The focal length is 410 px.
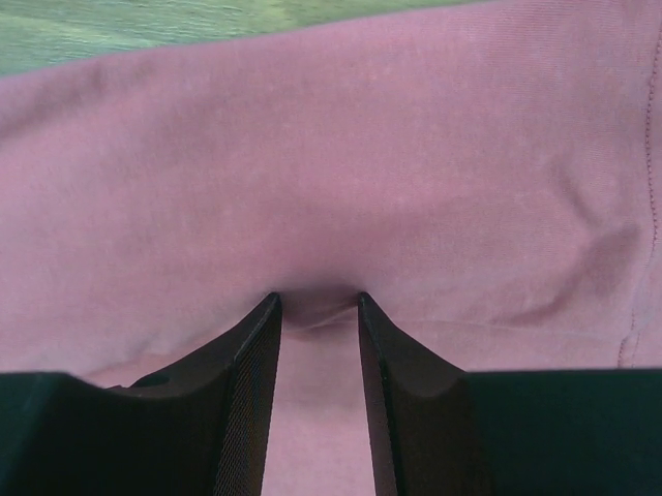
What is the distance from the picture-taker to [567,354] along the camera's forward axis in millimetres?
172

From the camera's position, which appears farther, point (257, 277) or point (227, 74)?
point (257, 277)

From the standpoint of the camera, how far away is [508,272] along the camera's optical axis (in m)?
0.154

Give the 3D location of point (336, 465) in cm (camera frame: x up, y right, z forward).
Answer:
(-10.0, 0.1, 18.7)

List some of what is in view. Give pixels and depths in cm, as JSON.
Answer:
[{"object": "shirt", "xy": [340, 154], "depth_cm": 14.5}]

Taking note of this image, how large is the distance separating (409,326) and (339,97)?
9.2 cm

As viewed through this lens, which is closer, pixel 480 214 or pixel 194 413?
pixel 194 413

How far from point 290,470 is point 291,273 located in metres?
0.099

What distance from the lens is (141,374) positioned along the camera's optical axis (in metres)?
0.173

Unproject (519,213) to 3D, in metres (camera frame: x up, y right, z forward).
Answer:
(0.014, 0.069, 0.149)

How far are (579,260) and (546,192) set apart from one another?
0.106ft

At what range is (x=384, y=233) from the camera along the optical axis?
15.1cm

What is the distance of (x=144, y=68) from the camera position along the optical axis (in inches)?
5.40

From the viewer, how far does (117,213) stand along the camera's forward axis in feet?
0.493

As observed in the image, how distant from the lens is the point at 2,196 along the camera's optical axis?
14.7 centimetres

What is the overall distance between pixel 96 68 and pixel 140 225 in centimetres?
5.5

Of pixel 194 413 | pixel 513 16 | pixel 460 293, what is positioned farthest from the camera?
pixel 460 293

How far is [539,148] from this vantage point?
0.145m
